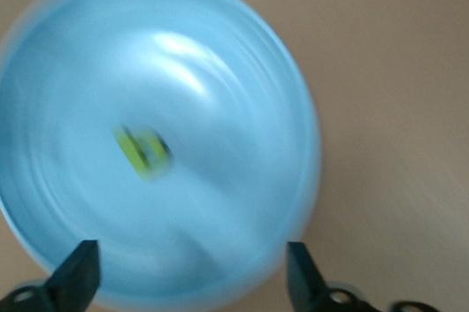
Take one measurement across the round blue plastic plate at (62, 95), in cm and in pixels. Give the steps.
Actual size ≈ 19.5 cm
Edges: (57, 266), (248, 7)
Size in the image = √((248 − 57)² + (266 − 7)²) = 322 px
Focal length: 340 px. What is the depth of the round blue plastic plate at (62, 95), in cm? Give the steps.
Distance from the camera = focal length × actual size ÷ size in the image = 340 × 19.5 ÷ 322 = 20.6 cm
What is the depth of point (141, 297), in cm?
21.4
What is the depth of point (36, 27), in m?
0.20
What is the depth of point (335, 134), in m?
0.21
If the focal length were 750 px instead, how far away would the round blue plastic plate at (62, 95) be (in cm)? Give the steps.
Distance from the camera = focal length × actual size ÷ size in the image = 750 × 19.5 ÷ 322 = 45.4 cm
